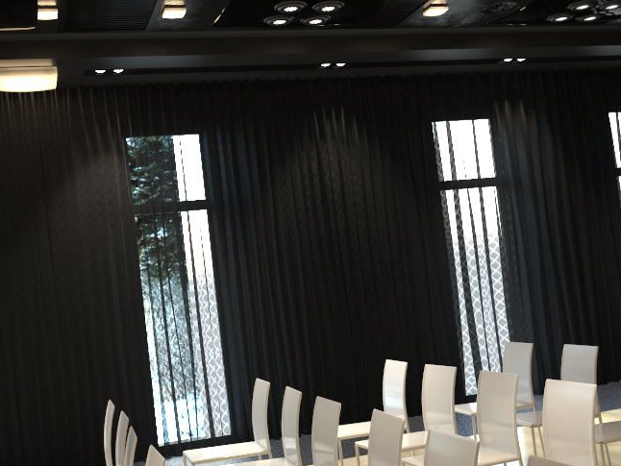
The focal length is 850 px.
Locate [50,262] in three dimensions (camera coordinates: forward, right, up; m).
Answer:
(7.47, -2.29, -0.26)

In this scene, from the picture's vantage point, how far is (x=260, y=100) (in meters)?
8.25

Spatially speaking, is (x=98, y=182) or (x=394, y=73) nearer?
(x=98, y=182)

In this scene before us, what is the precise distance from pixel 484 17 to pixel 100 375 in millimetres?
4740

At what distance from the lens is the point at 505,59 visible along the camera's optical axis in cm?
878

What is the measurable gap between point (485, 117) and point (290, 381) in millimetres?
3498

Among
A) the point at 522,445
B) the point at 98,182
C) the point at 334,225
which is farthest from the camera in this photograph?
the point at 334,225

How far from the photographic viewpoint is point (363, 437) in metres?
7.77

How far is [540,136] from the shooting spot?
9.32 meters

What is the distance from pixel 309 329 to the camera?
26.8ft

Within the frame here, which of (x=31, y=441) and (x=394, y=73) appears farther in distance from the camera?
(x=394, y=73)

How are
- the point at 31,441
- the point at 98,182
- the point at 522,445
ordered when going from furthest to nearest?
the point at 98,182, the point at 31,441, the point at 522,445

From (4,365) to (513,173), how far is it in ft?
17.7

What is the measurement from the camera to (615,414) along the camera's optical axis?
7.54m

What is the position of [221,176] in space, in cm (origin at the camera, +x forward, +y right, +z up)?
(814, -85, 54)

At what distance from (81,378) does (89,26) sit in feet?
10.0

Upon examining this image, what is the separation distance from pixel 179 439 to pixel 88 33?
11.9 feet

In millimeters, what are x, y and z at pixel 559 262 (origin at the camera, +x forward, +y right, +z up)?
(9151, 2673, -321)

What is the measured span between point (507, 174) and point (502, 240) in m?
0.71

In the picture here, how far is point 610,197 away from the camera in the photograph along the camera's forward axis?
946 cm

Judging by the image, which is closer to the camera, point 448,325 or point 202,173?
point 202,173

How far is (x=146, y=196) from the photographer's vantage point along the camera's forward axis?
786 cm

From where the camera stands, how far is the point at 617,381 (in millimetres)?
9181
